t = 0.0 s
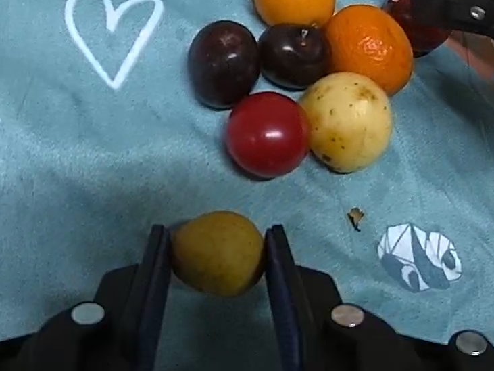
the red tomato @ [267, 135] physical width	1.2 inches
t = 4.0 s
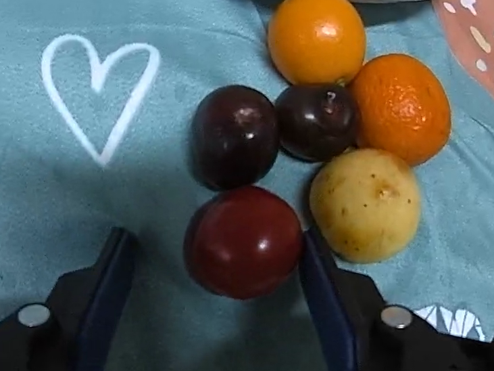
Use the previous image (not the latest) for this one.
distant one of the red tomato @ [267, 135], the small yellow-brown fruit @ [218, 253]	the red tomato
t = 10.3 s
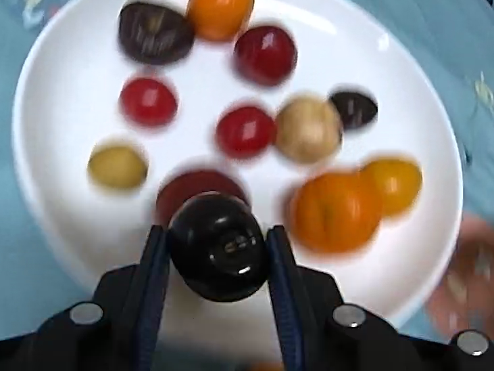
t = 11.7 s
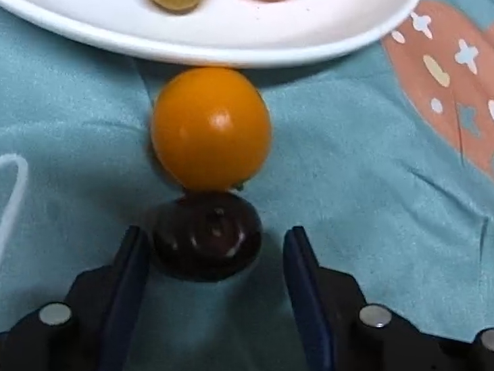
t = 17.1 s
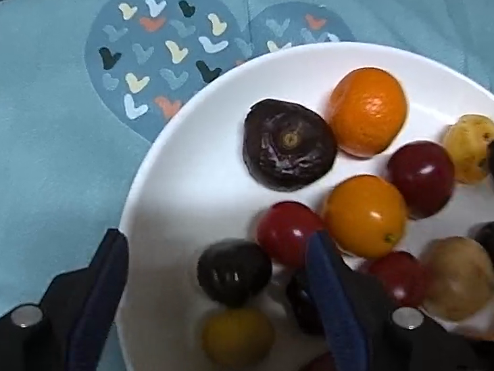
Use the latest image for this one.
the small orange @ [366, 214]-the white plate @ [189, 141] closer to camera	the small orange
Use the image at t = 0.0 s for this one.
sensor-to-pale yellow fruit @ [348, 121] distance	5.7 inches
